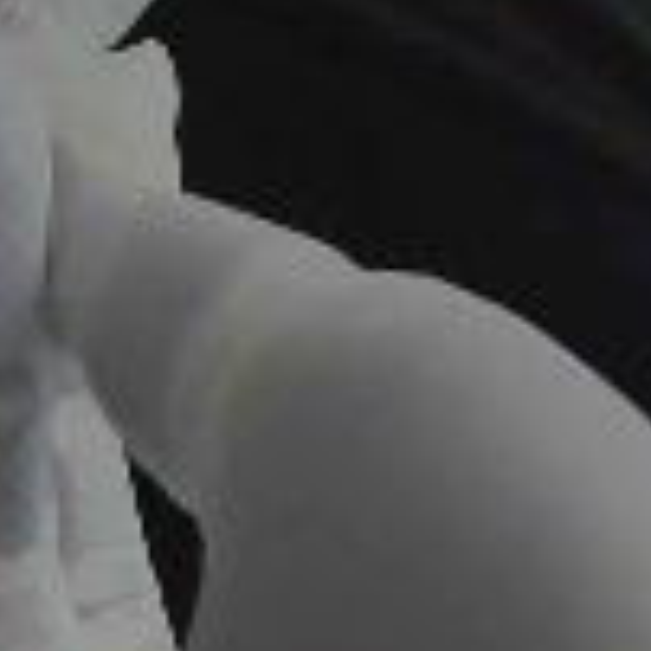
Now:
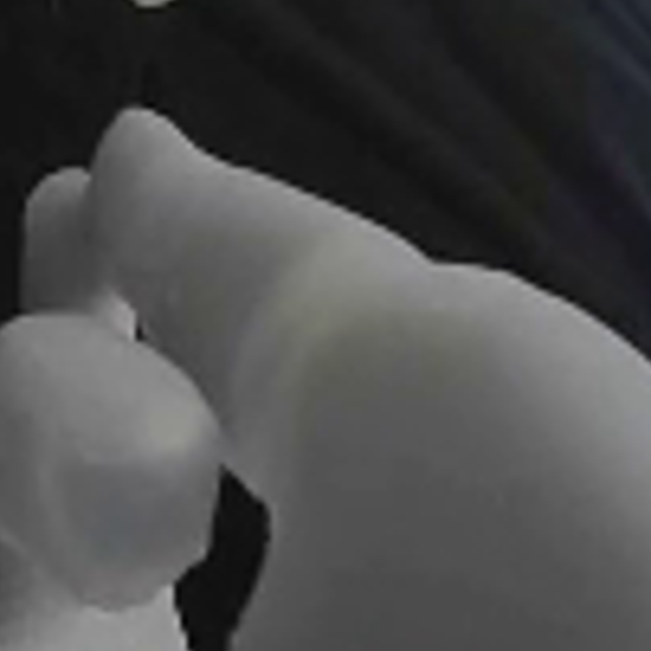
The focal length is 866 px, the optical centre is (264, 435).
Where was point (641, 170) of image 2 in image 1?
[633, 1]
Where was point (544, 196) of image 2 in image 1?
[539, 56]
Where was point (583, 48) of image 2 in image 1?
out of view
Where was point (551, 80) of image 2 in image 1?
out of view
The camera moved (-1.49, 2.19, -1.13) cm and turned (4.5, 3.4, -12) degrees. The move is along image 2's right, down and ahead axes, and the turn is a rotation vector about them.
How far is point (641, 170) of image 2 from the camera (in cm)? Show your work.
Same point in image 1: (633, 1)
Lens distortion: too large to triangulate
Estimated depth ≈ 128.4 cm
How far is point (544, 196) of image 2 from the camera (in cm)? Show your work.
Same point in image 1: (539, 56)
Lens distortion: too large to triangulate
Estimated depth ≈ 107.9 cm
